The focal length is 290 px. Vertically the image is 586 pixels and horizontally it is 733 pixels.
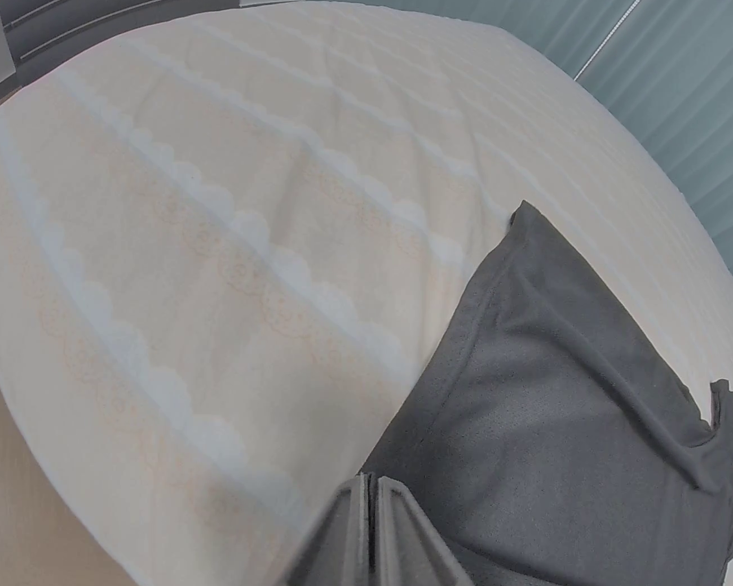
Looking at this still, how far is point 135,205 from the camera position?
0.130m

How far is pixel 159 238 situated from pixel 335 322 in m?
0.096

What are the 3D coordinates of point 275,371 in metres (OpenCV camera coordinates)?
(-0.038, 0.031, 0.114)

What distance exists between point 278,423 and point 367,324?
5.9cm

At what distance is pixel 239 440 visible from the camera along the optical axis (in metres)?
0.098

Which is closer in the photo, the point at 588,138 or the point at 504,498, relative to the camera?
the point at 504,498

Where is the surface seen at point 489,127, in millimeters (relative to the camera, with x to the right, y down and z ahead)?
(124, -175, 272)

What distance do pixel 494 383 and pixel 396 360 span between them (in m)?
0.052

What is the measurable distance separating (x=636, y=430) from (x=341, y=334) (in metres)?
0.222

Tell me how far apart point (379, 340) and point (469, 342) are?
0.150 ft

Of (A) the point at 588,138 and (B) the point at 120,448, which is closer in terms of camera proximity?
(B) the point at 120,448

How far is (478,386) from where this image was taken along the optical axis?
130 mm

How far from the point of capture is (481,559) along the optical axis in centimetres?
9.2

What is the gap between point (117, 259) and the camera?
0.115m

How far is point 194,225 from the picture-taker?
0.134m

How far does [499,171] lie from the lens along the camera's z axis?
23.2cm

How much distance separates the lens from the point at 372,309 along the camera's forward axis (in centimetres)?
13.9

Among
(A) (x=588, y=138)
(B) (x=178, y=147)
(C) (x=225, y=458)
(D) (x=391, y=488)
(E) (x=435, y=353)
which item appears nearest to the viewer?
(D) (x=391, y=488)

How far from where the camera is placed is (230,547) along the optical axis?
7.9 cm

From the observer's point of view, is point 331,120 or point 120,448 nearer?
point 120,448

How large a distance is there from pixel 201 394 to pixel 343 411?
58 millimetres

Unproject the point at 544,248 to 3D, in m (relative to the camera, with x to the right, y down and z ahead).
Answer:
(0.122, -0.034, 0.184)

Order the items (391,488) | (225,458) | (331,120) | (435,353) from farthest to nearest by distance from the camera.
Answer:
(331,120)
(435,353)
(225,458)
(391,488)
